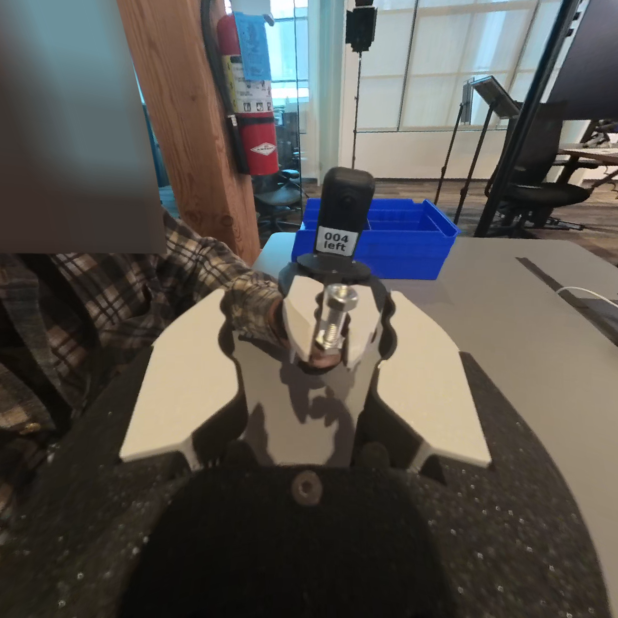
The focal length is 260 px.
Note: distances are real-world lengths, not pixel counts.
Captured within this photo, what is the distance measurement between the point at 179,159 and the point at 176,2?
0.28m

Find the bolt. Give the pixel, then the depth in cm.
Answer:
(334, 321), 15.0 cm

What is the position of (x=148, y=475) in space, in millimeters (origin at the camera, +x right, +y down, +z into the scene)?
(-33, 35, 54)

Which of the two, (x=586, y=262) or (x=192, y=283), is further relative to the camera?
(x=586, y=262)

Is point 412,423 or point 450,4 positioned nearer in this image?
point 412,423

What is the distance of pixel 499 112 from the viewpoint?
1597 mm

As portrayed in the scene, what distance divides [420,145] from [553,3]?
204.7 centimetres

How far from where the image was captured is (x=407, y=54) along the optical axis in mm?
3758

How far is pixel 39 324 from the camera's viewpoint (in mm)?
198

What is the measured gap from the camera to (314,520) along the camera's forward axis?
0.147 ft

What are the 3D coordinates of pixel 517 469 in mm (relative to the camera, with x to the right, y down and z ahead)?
(45, 35, 56)

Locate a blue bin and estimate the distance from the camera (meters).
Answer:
(401,250), 0.468 meters

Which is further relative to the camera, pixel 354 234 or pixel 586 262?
pixel 586 262

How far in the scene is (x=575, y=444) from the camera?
0.26 m

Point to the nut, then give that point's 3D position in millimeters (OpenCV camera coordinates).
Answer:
(324, 342), at (10, 21, 160)

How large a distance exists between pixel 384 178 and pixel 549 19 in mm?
2659

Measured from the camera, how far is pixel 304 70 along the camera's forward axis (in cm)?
363.4

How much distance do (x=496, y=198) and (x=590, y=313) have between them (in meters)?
0.91

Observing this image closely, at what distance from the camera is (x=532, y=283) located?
19.62 inches

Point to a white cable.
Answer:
[590, 292]

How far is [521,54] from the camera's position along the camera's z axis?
11.959ft
